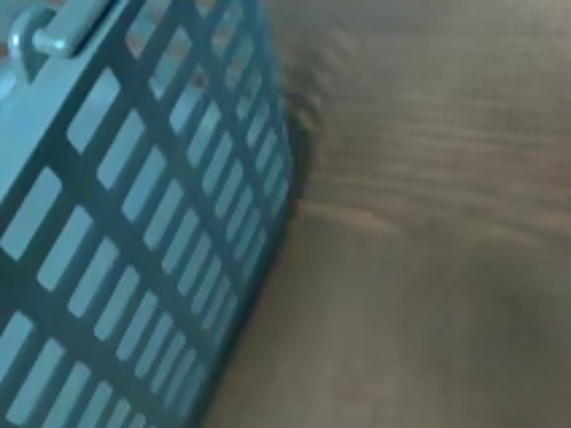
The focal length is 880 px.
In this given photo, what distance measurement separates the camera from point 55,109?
22.4 cm

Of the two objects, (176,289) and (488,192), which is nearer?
(176,289)

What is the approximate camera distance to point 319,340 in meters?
0.467

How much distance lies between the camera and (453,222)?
480 millimetres

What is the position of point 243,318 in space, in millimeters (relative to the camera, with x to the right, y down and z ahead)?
(-20, 55, 472)

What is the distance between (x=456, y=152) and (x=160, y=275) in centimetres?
22.4

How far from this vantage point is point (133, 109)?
28.4 cm

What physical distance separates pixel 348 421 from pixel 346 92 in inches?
7.97

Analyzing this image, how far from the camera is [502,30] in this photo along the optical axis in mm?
534

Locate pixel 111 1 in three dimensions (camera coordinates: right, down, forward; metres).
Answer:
(-0.045, -0.056, 0.231)

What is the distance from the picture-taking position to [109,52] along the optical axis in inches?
9.50

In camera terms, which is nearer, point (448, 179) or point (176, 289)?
point (176, 289)

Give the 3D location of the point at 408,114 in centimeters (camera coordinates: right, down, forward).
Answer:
(7.5, -6.0, 52.1)

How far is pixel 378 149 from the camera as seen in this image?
0.514 metres

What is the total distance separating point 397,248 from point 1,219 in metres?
0.291

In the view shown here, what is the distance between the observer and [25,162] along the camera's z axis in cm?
22.1

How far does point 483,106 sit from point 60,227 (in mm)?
314

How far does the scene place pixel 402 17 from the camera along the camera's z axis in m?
0.557

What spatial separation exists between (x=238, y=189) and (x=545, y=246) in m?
0.176

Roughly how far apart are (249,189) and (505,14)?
237 millimetres
